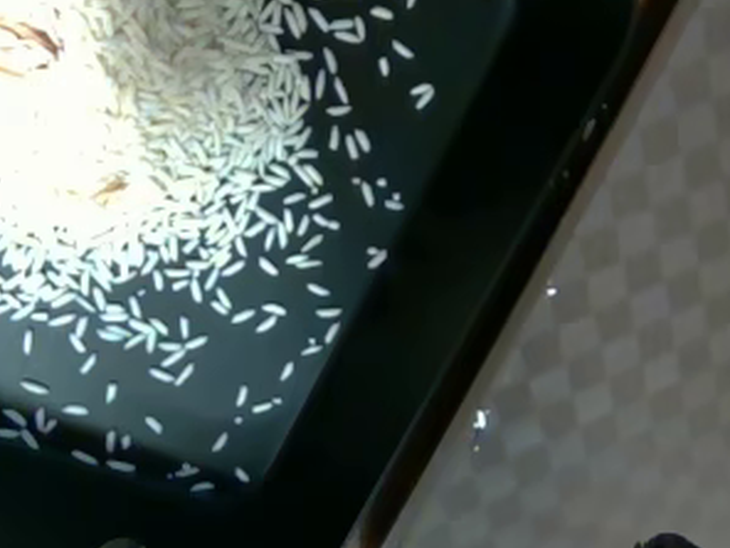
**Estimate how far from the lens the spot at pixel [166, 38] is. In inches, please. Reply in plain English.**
About 7.4 in.

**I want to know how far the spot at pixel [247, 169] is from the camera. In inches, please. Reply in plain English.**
Somewhere near 7.9 in.

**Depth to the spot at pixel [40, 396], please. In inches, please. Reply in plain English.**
The camera is 8.1 in from the spot at pixel [40, 396].

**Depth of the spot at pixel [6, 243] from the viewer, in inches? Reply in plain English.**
Depth: 7.6 in.

